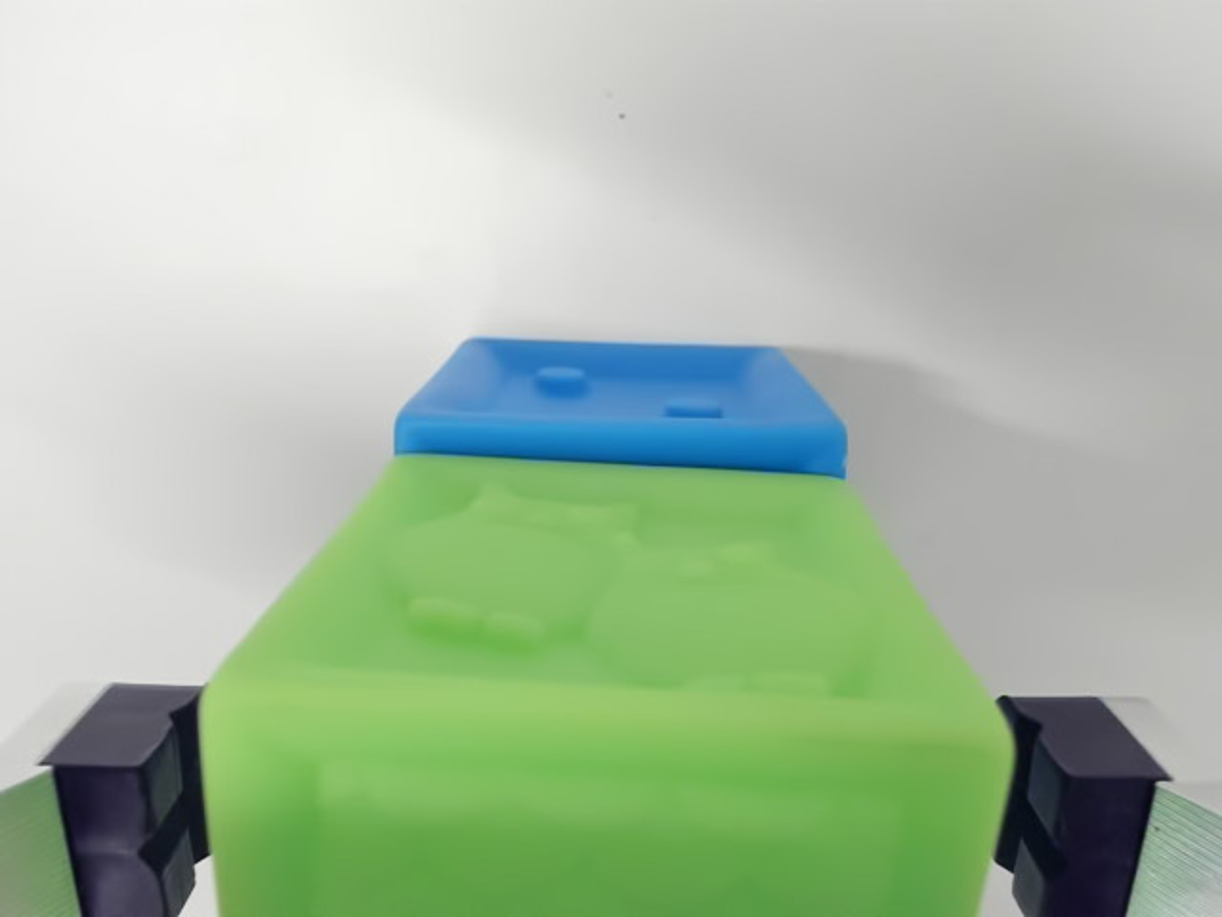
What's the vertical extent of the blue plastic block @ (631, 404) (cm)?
5.2 centimetres
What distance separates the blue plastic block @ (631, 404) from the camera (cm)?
12.4 centimetres
